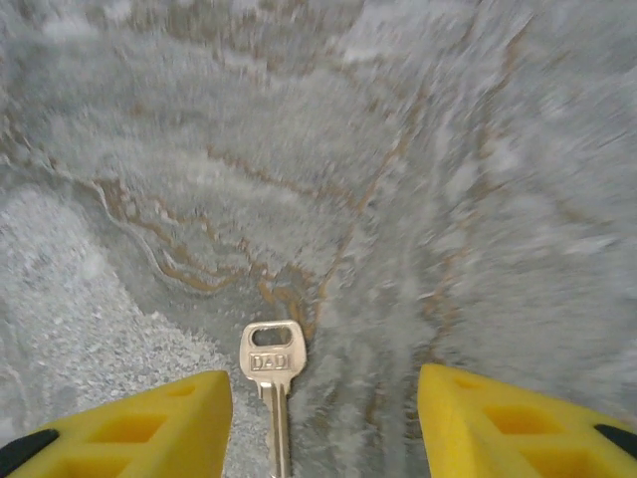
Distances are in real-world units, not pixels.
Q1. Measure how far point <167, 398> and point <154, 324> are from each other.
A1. ~8.5cm.

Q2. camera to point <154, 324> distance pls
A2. ~15.3cm.

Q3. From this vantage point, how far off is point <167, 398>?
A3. ~7.6cm.

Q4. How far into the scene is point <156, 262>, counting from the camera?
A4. ~15.9cm.

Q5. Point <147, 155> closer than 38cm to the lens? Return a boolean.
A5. True

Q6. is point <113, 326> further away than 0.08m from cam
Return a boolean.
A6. True

